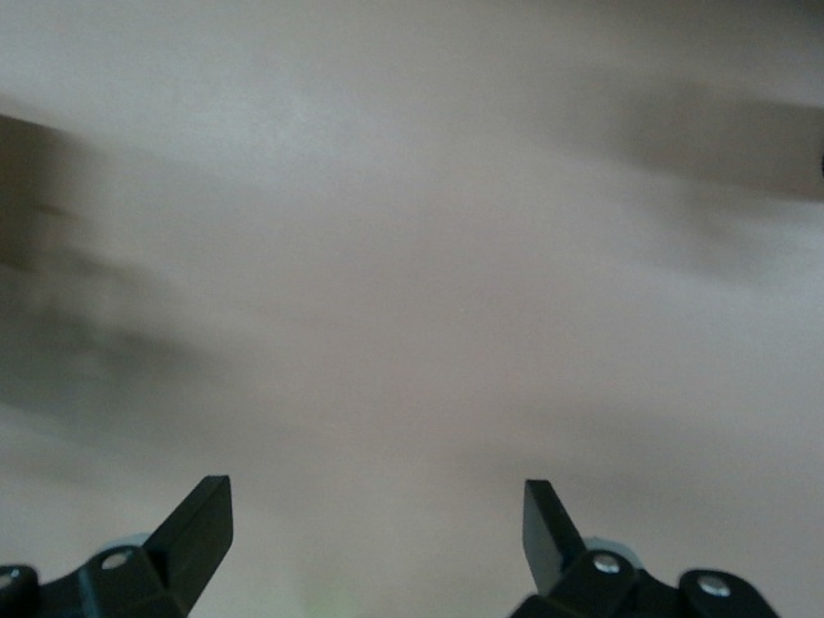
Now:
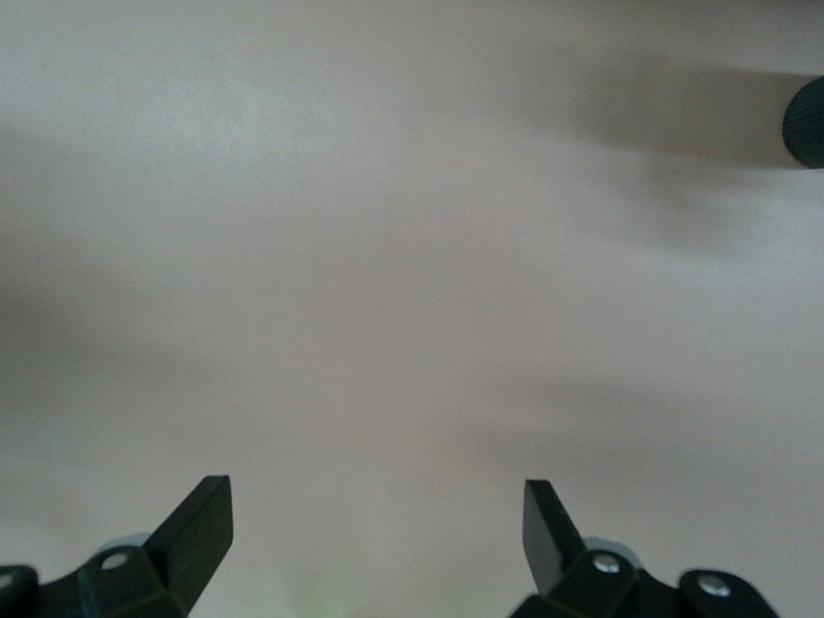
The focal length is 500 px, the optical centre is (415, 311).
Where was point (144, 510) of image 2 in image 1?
[164, 498]
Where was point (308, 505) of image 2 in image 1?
[323, 505]
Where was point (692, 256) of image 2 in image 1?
[723, 284]
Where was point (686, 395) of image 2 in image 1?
[710, 424]
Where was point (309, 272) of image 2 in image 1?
[342, 275]
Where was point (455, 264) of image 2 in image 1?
[485, 277]
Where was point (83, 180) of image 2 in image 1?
[133, 174]
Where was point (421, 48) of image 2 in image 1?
[466, 65]
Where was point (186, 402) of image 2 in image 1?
[212, 394]
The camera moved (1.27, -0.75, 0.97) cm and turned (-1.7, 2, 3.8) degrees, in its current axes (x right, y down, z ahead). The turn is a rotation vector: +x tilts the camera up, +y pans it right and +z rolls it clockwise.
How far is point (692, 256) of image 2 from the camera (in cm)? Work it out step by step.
Match in image 1: (723, 284)
Lens distortion: small
With the camera's turn undone = (723, 284) rotated by (1.7, -2, -3.8) degrees = (697, 250)
Shift in y = 250 − 256 = -6 px, too small to triangulate
Depth ≈ 56.2 cm
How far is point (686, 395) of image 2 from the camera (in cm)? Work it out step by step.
Match in image 1: (710, 424)
Lens distortion: small
With the camera's turn undone = (710, 424) rotated by (1.7, -2, -3.8) degrees = (692, 388)
Shift in y = 388 − 395 = -7 px, too small to triangulate
Depth ≈ 59.0 cm
